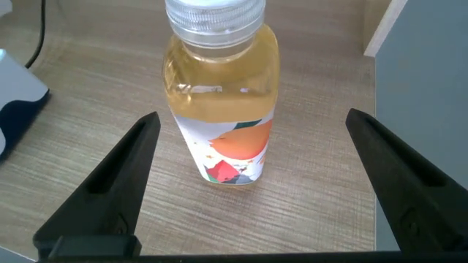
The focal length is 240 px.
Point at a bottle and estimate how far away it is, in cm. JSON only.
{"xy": [221, 65], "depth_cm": 10.7}
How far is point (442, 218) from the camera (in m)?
0.064
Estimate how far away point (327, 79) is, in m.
0.302
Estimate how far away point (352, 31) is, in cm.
35.7
